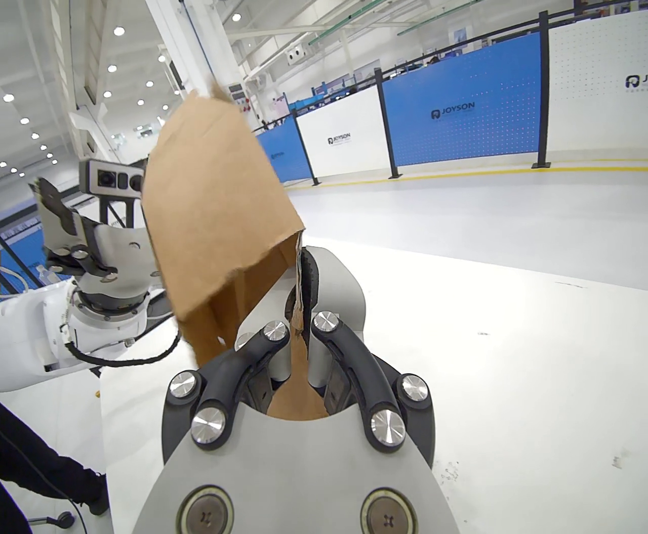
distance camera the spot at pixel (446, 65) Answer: 200.4cm.
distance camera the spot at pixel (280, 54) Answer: 430.5cm.
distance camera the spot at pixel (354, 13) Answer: 354.8cm.
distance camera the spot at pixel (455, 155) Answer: 240.7cm.
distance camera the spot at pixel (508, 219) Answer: 159.9cm.
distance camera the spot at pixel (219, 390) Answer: 6.6cm.
